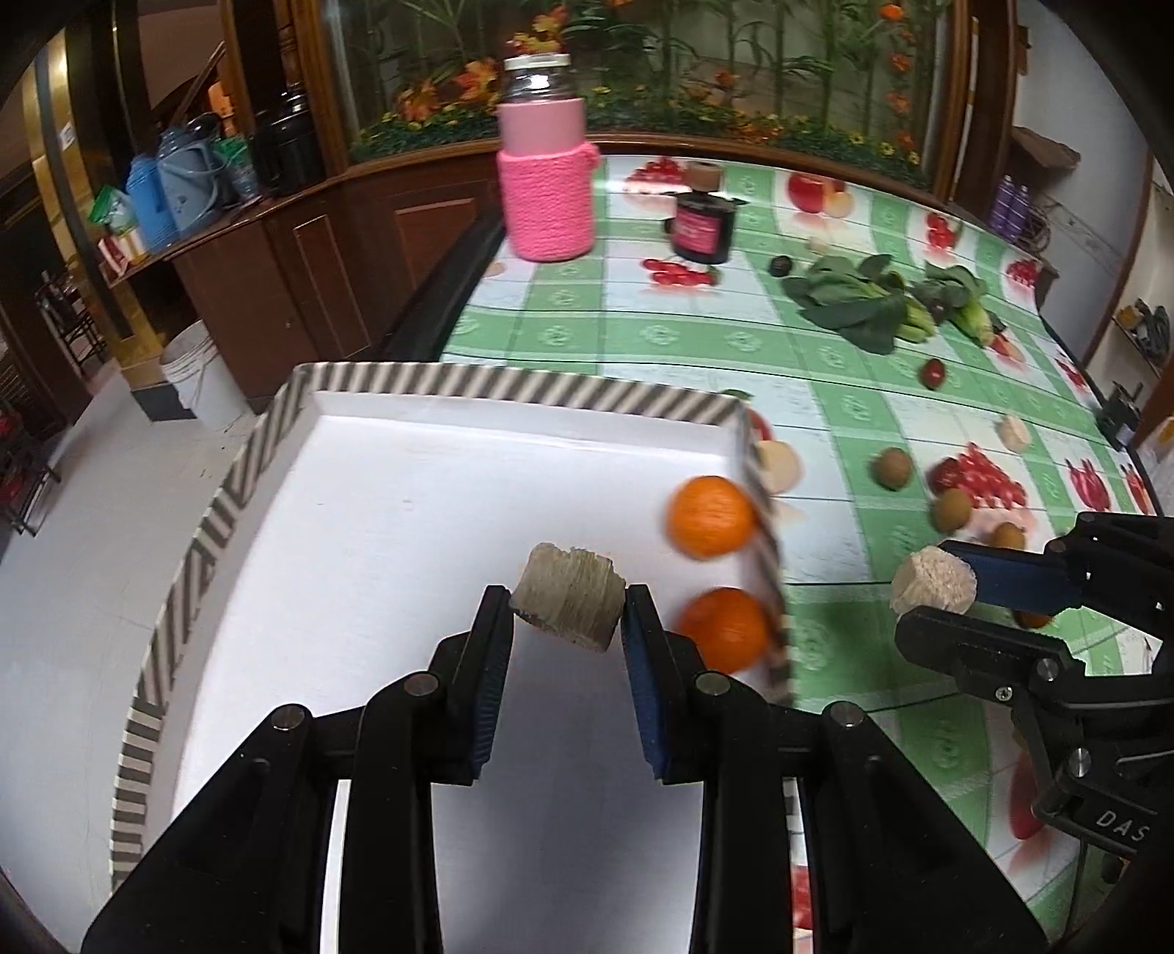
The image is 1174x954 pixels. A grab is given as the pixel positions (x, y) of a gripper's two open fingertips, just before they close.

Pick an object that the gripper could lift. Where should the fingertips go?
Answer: [[860, 451], [917, 500]]

